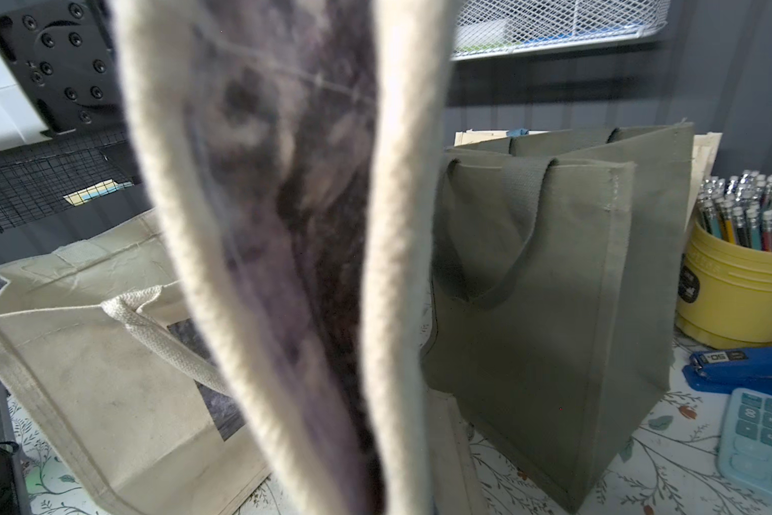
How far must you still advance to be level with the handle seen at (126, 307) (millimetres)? 129 mm
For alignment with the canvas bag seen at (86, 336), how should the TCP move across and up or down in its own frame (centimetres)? left: 22 cm and down: 6 cm
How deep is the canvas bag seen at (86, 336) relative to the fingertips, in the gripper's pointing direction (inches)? 5 in
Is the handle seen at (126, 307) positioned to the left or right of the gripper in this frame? left
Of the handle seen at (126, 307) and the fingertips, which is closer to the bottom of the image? the fingertips
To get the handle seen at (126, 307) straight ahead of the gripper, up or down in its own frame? down
